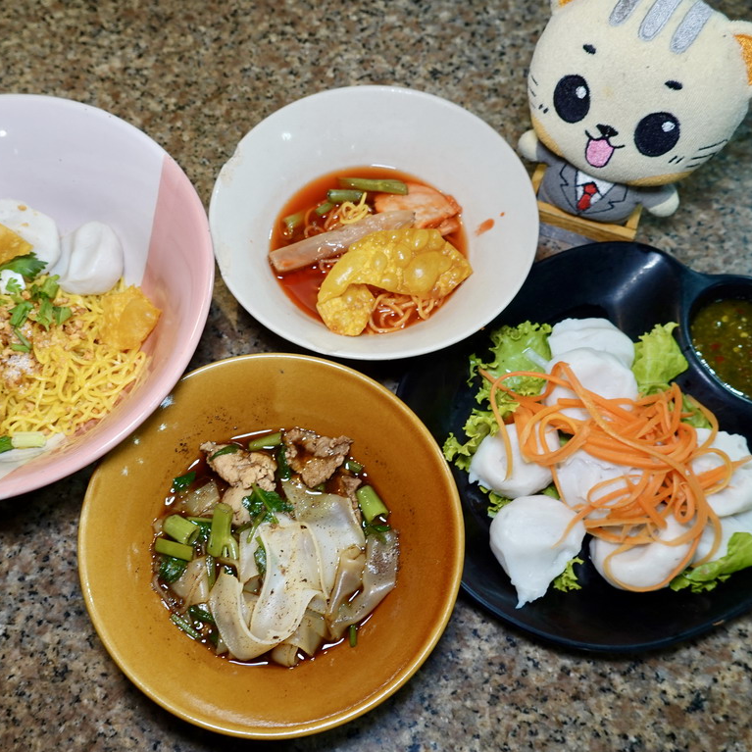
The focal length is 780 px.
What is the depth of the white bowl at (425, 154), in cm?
43.9
